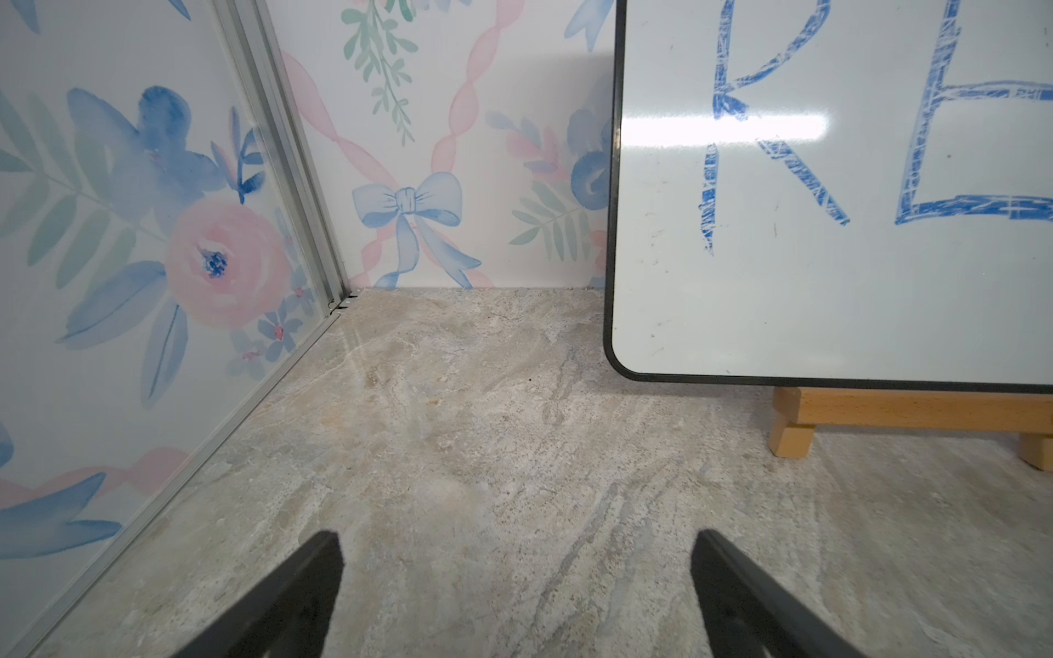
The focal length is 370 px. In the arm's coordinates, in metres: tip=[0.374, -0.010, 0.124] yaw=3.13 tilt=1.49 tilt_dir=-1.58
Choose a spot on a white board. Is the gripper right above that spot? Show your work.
White board: pixel (826, 228)
Going straight down, the gripper lands: below the image
Error right in the image ≈ 0.184 m
Error up in the image ≈ 0.161 m
Image right, in the arm's axes = (cos(yaw), sin(yaw)) = (cos(3.13), sin(3.13)) = (-1.000, 0.012)
Image up, in the arm's axes = (-sin(yaw), cos(yaw)) = (-0.012, -1.000)
Move = error right · image right + error up · image up = 0.184 · (-1.000, 0.012) + 0.161 · (-0.012, -1.000) = (-0.186, -0.159) m
New position = tip + move = (0.374, -0.010) + (-0.186, -0.159) = (0.188, -0.169) m
Distance to move = √((-0.186)² + (-0.159)²) = 0.245 m
Lined up (within 0.02 m)? 0.245 ≥ 0.02, so no
